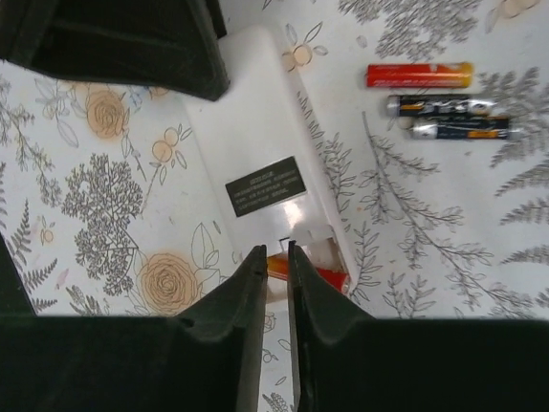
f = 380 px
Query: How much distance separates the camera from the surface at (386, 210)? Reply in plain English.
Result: I'd estimate 0.178m.
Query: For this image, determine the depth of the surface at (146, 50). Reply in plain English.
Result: Estimated at 0.139m.
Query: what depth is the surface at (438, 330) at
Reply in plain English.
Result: It's about 0.033m away.
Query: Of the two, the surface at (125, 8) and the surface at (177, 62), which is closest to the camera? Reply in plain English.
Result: That would be the surface at (125, 8).
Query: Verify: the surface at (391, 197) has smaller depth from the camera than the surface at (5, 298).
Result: Yes
